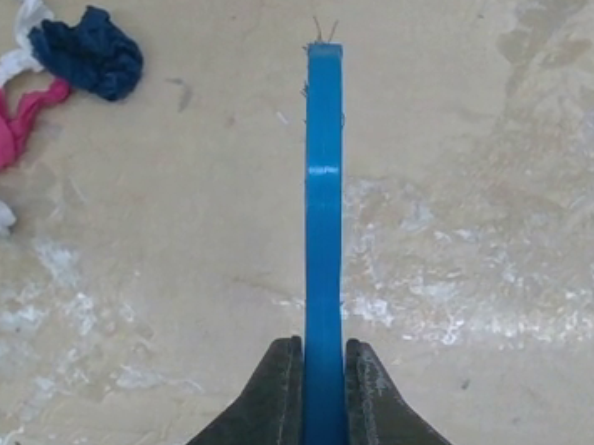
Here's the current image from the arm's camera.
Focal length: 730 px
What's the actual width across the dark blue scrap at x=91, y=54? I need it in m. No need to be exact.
0.05
